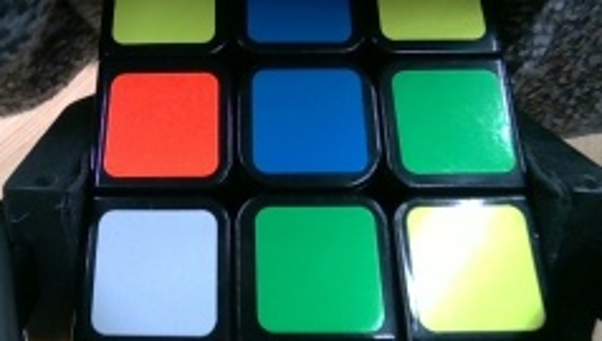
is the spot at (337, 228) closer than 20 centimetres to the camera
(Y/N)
Y
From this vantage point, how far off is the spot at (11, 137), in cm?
26.4
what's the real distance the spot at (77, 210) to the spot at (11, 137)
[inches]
8.8
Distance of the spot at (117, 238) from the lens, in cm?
7.7
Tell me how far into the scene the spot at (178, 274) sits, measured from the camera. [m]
0.076
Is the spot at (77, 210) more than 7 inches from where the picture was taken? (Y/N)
N
